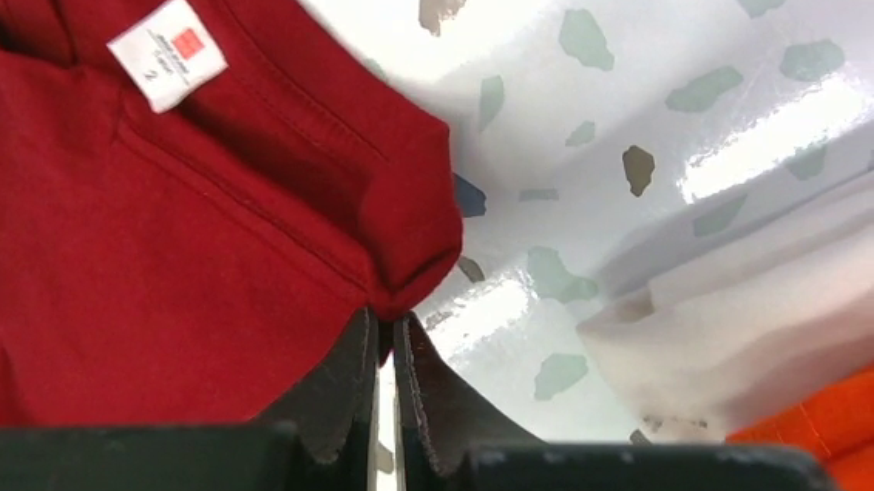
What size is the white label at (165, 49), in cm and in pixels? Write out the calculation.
Actual size ≈ 2.4 cm
Edges: (144, 20), (194, 89)
Size in the image = √((194 - 144)² + (89 - 20)²) = 85 px
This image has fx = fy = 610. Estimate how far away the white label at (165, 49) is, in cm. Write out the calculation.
Depth = focal length × actual size / size in the image = 610 × 2.4 / 85 = 17.2 cm
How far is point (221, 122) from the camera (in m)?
0.178
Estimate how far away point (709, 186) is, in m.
0.151
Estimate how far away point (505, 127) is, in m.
0.161
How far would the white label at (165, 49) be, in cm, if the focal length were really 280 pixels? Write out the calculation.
Depth = focal length × actual size / size in the image = 280 × 2.4 / 85 = 7.9 cm
